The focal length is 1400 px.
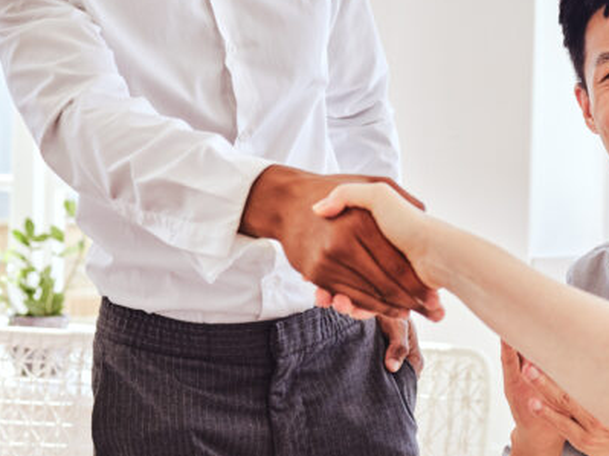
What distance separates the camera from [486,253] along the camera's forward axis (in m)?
1.24

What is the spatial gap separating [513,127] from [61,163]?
4.33ft

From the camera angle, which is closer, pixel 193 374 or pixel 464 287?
pixel 464 287

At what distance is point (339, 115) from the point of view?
7.01 feet

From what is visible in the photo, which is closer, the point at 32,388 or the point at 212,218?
the point at 212,218

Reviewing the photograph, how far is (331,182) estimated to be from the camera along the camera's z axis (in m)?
1.58

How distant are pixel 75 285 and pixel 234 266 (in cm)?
222

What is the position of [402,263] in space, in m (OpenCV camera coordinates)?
(0.10, 0.04, 1.50)

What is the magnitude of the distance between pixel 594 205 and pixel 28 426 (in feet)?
4.41

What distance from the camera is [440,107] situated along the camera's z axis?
3.02m

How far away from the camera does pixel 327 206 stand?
1.52 metres

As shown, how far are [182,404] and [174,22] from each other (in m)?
0.54

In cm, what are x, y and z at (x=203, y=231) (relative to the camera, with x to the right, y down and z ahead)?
(-12, 0, 164)

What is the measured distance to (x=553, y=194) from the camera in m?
3.01

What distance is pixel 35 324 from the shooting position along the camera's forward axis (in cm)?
362

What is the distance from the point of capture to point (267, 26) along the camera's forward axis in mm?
1988

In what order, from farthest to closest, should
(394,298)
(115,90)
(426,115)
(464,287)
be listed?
(426,115) → (115,90) → (394,298) → (464,287)

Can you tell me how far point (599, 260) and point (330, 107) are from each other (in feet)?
1.52

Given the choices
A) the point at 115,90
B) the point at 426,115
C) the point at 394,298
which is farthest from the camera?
the point at 426,115

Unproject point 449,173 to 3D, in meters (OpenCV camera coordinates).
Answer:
(0.31, -0.12, 3.02)

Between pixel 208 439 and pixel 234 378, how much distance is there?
0.28 ft

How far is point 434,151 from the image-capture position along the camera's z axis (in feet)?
9.94

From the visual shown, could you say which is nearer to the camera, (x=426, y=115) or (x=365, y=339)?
(x=365, y=339)
